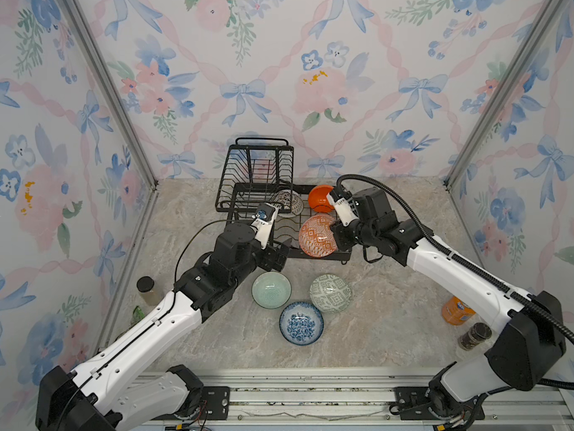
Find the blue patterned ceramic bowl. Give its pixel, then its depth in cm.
(301, 323), 87.1 cm
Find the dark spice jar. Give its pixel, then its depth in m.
(472, 338), 0.786 m
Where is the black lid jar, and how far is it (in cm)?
(146, 284), 84.6 cm
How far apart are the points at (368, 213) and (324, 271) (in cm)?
39.5
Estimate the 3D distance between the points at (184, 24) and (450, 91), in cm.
81.6
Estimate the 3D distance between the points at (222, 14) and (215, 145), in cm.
42.7
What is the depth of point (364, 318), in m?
0.892
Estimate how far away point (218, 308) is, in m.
0.545
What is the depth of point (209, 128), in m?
1.079
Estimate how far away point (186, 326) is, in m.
0.496
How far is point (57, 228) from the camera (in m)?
0.733
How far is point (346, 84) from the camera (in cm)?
96.9
